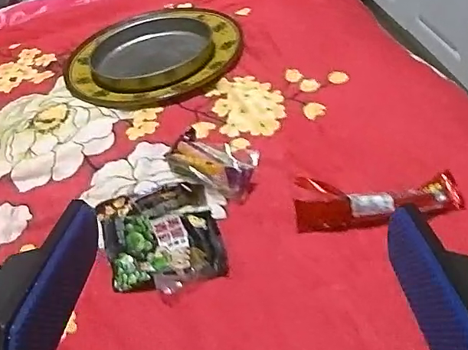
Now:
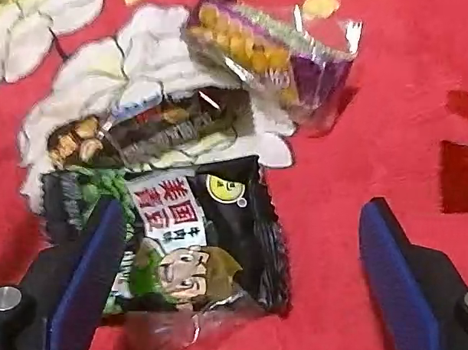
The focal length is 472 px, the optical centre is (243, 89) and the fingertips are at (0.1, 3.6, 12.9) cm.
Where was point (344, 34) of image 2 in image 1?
[250, 157]
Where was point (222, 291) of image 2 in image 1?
[197, 265]
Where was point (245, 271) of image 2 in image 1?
[208, 256]
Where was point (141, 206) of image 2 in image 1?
[156, 231]
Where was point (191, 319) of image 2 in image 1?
[183, 278]
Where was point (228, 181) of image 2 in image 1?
[198, 217]
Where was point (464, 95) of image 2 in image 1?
[303, 178]
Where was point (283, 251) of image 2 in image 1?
[224, 250]
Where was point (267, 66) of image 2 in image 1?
[213, 172]
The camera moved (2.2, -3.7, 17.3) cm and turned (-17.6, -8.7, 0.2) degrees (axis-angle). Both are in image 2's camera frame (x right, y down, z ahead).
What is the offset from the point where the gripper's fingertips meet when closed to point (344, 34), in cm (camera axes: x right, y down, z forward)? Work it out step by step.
Match in image 1: (250, 157)
Lens distortion: small
With the camera's turn undone = (250, 157) rotated by (17.6, 8.7, -0.2) degrees = (323, 10)
Shift in y = 10 - 34 = -24 px
Pixels from centre = 10 - 89 = -79 px
Depth = (focal length * move down - pixels from centre * move ahead) / shift = (472 * (-3.7) - (-79) * 17.3) / (-24) = (-1746.4 - (-1366.7)) / (-24) = -379.7 / (-24) = 15.8 cm
Right of the camera = (x - centre x) * depth / focal length = (344 - 243) * 15.8 / 472 = 3.4 cm
Down from the camera = (y - centre y) * depth / focal length = (34 - 89) * 15.8 / 472 = -1.8 cm
From the fingertips = (right, down, depth) - fingertips = (3.4, -1.8, 15.8) - (0.1, 3.6, 12.9) = (3.3, -5.4, 2.9) cm
Between the fingers? no
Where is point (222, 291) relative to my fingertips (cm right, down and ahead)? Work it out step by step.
Match in image 1: (197, 265)
Lens distortion: large, but it mostly cancels out here
With the camera's turn undone = (197, 265) rotated by (17.6, 8.7, -0.2) degrees = (270, 112)
Shift in y = 112 - 291 = -179 px
Pixels from centre = 112 - 89 = 23 px
Depth = (focal length * move down - pixels from centre * move ahead) / shift = (472 * (-3.7) - 23 * 17.3) / (-179) = (-1746.4 - 397.9) / (-179) = -2144.3 / (-179) = 12.0 cm
Right of the camera: about -0.6 cm
Down from the camera: about 5.5 cm
From the fingertips = (right, down, depth) - fingertips = (-0.6, 5.5, 12.0) - (0.1, 3.6, 12.9) = (-0.7, 1.9, -0.9) cm
Between the fingers? maybe
